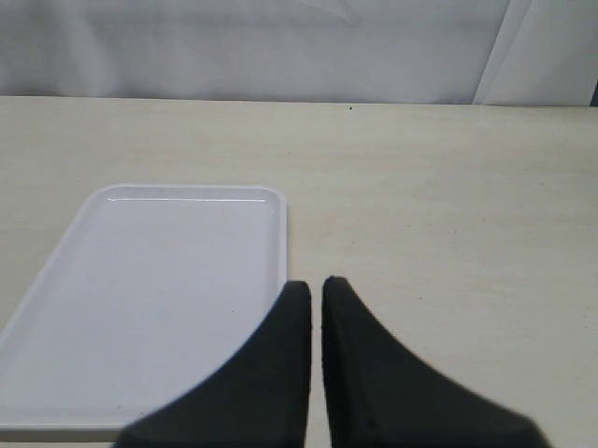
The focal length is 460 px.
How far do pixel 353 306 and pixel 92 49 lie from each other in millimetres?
553

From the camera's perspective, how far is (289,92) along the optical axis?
58.1cm

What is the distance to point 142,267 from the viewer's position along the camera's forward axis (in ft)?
1.075

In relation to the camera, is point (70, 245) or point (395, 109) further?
point (395, 109)

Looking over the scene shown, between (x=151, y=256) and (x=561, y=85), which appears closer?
(x=151, y=256)

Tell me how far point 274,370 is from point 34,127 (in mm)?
515

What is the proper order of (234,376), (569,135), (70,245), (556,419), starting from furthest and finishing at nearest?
(569,135) > (70,245) > (556,419) > (234,376)

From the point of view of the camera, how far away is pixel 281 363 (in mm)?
75

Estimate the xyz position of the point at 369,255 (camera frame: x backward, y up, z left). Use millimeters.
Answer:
(-349, -38, -54)

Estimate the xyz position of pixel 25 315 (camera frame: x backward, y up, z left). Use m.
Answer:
(-0.283, -0.068, 0.166)

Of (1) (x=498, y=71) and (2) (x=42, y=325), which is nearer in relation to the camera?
(2) (x=42, y=325)

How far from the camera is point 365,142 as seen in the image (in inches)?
19.80

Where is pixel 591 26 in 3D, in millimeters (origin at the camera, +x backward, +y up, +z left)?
(-536, 207, -340)

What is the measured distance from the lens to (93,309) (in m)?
0.295

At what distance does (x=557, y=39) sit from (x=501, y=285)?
0.367 metres

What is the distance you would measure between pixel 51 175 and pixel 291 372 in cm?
41.6

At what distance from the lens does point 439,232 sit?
37.6 centimetres

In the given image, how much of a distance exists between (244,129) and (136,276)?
24.2cm

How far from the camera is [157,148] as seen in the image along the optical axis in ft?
1.539

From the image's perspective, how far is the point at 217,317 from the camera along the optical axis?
0.961ft

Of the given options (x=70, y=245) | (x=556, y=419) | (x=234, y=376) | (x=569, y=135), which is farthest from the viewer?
(x=569, y=135)

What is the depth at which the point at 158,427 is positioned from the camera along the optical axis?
2.13 inches

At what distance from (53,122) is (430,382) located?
0.535m
